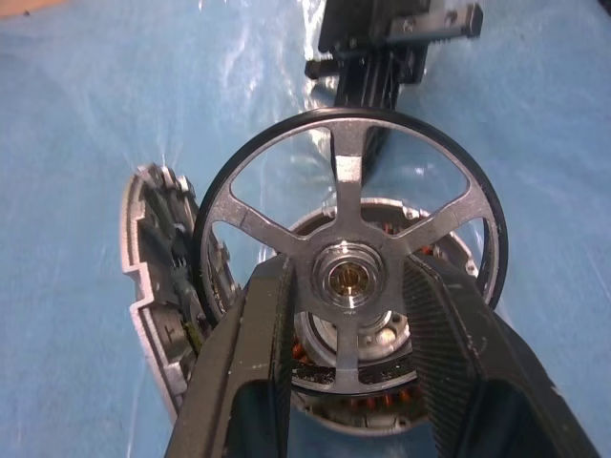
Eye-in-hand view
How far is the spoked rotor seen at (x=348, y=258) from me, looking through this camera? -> The camera is separated from the spoked rotor seen at (x=348, y=258) by 3.7 inches.
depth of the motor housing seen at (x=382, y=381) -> The photo places the motor housing seen at (x=382, y=381) at a depth of 4.3 inches.
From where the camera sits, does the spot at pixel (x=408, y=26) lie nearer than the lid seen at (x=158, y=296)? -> no
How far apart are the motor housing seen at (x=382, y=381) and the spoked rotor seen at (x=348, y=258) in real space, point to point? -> The distance from the motor housing seen at (x=382, y=381) to the spoked rotor seen at (x=348, y=258) is 1.7 inches.
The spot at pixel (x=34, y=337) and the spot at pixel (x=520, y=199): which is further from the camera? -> Measured from the camera, the farther of the spot at pixel (x=34, y=337) and the spot at pixel (x=520, y=199) is the spot at pixel (x=34, y=337).
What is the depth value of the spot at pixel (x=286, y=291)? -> The spot at pixel (x=286, y=291) is at a depth of 3.0 inches.
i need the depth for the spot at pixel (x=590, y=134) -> The distance between the lens and the spot at pixel (x=590, y=134) is 7.6 inches.
